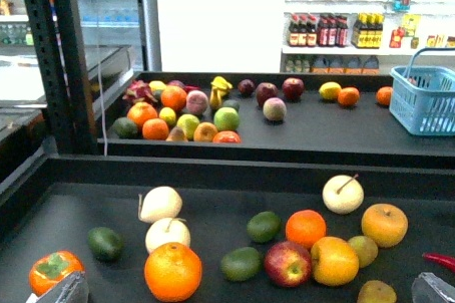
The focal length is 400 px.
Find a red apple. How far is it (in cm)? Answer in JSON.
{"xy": [287, 262], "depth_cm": 67.9}
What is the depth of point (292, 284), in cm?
68.2
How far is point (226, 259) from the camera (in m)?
0.717
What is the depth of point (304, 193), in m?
0.974
